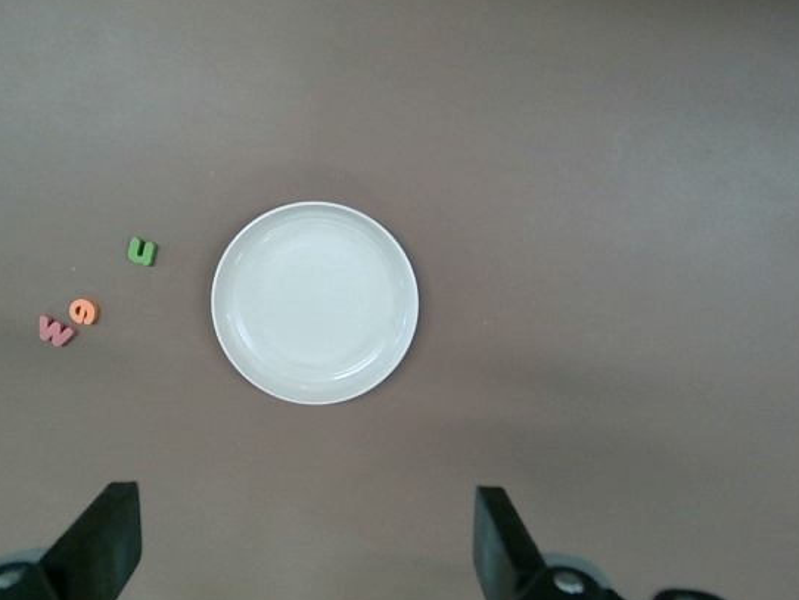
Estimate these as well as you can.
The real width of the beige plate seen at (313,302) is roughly 7.9 inches.
